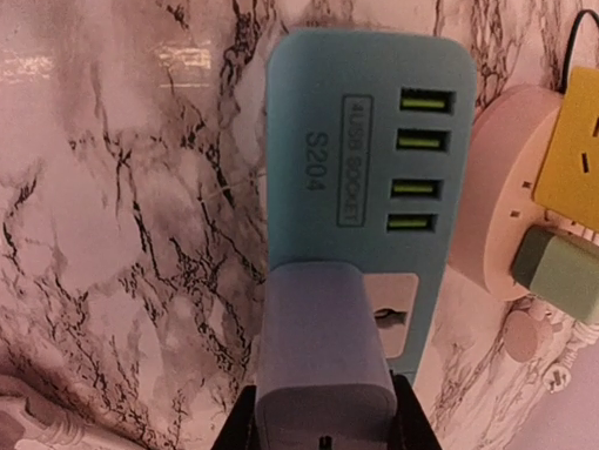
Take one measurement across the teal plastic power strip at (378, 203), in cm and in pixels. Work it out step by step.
True size ≈ 4.8 cm
Opposite edges: (268, 195), (456, 210)
Size in the image = sqrt((456 - 268)^2 + (210 - 195)^2) = 189 px
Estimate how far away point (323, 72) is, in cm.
8.3
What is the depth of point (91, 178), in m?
0.101
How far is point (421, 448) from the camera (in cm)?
6.4
